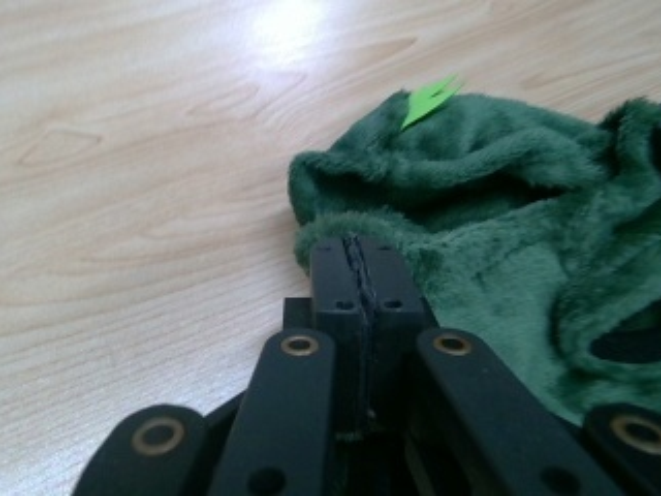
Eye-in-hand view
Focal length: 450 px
The camera's distance to the spot at (418,160) is greater than its distance to the spot at (284,383) by 9.1 cm.
The spot at (102,67) appears at a camera distance of 19.5 cm.
In camera coordinates, the spot at (288,201) has a depth of 18.1 cm.
Of the spot at (193,160) and the spot at (17,459), the camera is closer to the spot at (17,459).
The 3D distance between the spot at (418,160) and the spot at (193,160) comes to 9.0 cm.
